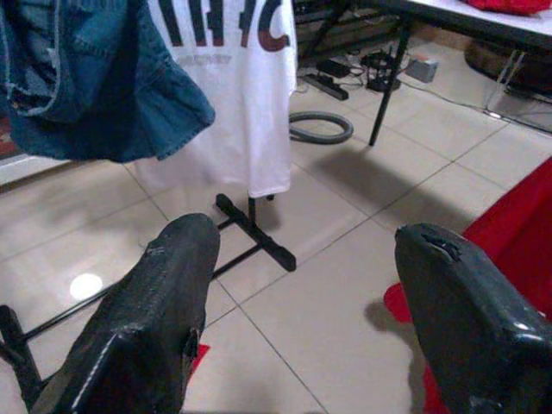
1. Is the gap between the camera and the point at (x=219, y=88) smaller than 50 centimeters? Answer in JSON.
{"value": false}
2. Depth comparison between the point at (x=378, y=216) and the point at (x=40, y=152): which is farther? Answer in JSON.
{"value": "point at (x=378, y=216)"}
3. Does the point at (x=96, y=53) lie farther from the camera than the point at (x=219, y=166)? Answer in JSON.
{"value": false}
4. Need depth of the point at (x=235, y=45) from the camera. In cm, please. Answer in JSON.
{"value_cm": 61.4}
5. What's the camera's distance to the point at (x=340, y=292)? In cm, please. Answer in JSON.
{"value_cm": 92.8}
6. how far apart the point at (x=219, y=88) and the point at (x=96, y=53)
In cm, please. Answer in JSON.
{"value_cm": 26.0}
